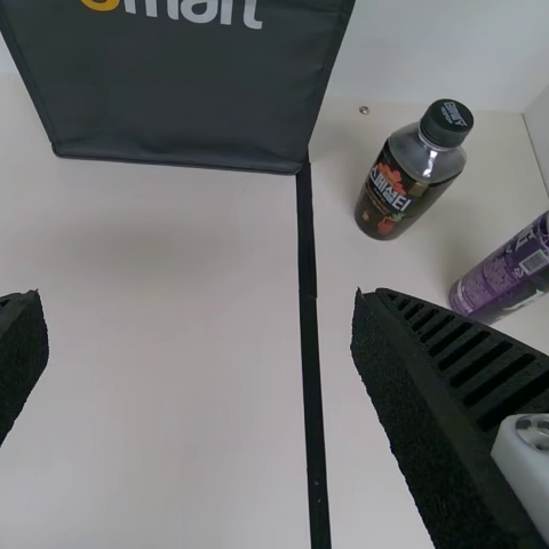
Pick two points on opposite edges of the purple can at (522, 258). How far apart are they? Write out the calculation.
Real span ≈ 5.4 cm
Edge pixels: (512, 238), (541, 294)
Apparent span = √((541 − 512)² + (294 − 238)²) = 63 px
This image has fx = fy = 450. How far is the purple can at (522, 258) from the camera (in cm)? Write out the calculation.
Distance = focal length × real span ÷ apparent span = 450 × 5.4 ÷ 63 = 38.6 cm
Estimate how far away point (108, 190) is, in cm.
51.3
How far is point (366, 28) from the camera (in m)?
0.52
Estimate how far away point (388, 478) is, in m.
0.41
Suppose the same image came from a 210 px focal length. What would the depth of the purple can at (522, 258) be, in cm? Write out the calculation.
Distance = focal length × real span ÷ apparent span = 210 × 5.4 ÷ 63 = 18.0 cm
